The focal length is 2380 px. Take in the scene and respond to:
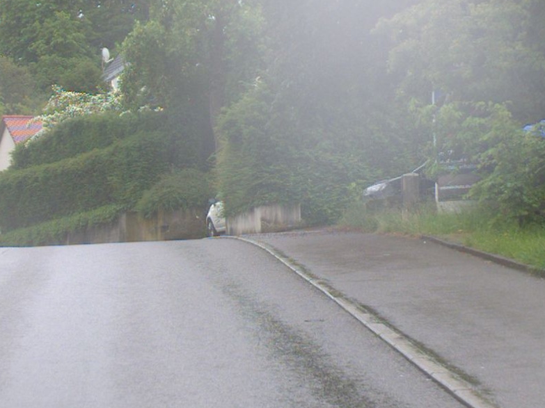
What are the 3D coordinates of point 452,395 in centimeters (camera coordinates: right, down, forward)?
(107, 114, 1426)

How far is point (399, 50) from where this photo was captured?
3970cm

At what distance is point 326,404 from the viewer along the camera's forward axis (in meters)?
14.0

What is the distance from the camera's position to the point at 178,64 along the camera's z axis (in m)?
74.8

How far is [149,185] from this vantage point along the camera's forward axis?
75470mm

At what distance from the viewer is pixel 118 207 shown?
77.1m

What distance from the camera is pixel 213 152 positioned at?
75.5m

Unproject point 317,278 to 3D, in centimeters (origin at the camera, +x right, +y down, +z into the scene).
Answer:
(50, 81, 2639)

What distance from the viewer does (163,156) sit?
74.6 meters

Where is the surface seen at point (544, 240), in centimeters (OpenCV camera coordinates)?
(329, 43, 2893)

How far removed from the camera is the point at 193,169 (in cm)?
7435

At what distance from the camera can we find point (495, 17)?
34.0 meters
